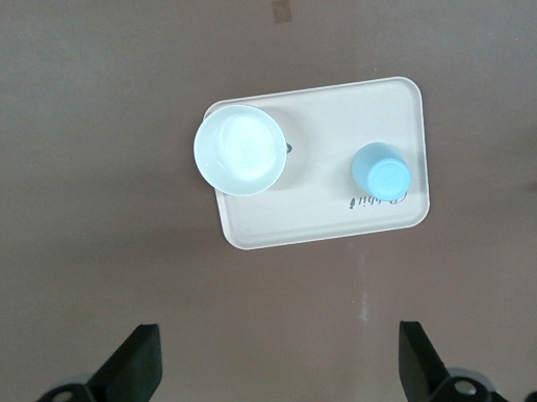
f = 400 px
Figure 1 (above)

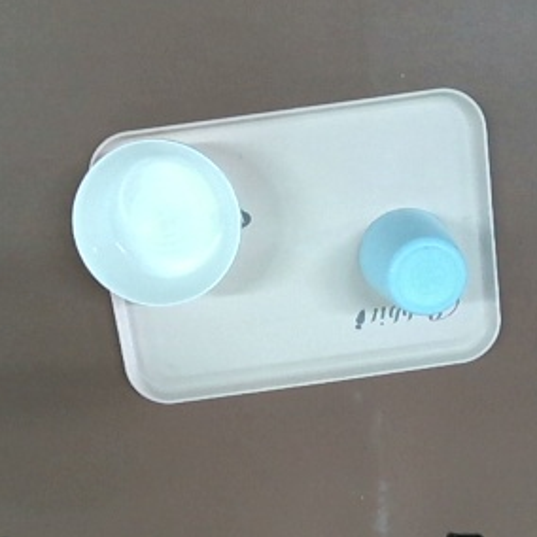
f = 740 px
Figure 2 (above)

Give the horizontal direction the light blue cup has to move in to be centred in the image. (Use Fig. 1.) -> Left
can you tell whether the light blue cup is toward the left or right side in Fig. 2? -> Right
